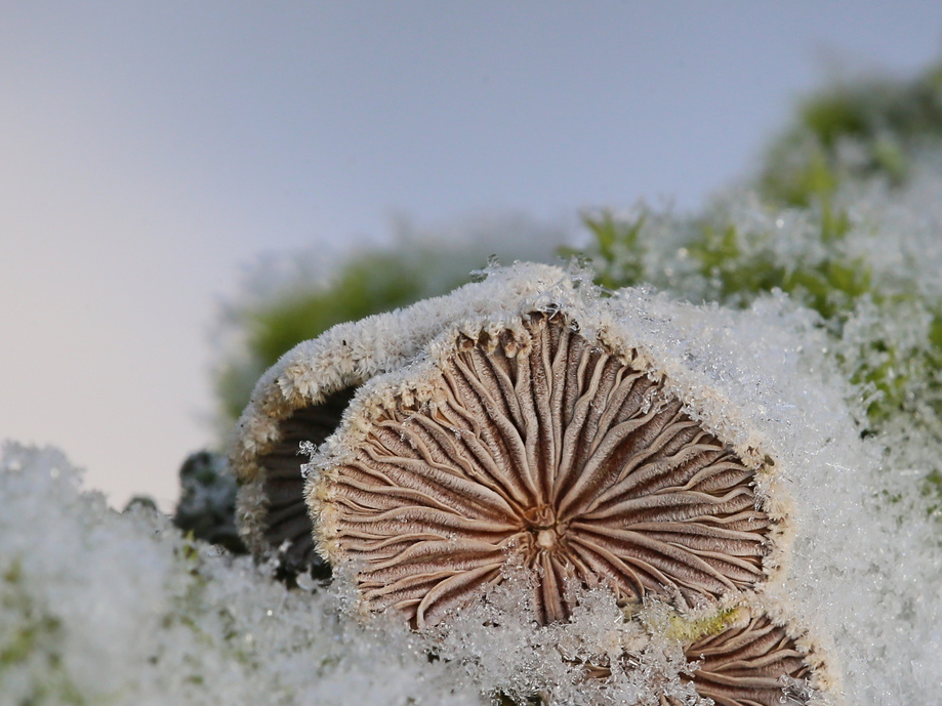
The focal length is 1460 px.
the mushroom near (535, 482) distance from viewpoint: 2.2 inches
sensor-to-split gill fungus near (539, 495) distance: 2.2 inches
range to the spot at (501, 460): 2.2 inches
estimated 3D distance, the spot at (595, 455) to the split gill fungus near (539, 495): 0.1 inches
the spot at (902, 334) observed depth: 2.8 inches
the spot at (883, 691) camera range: 2.4 inches
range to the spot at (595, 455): 2.2 inches
